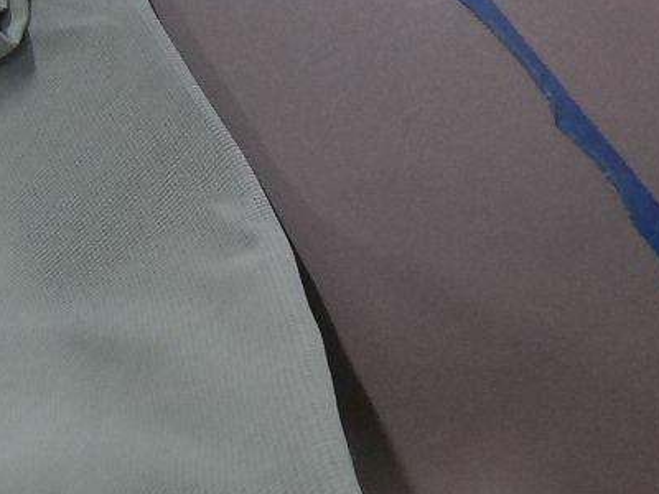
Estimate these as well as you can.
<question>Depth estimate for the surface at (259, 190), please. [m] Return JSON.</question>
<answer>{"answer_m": 0.285}</answer>
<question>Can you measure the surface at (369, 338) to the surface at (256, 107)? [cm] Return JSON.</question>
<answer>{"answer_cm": 10.1}</answer>
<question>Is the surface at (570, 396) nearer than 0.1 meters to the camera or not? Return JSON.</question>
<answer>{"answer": false}</answer>
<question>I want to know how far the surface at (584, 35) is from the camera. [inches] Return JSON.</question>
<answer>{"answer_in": 9.9}</answer>
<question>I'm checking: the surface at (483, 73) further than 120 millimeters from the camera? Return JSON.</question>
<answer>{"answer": true}</answer>
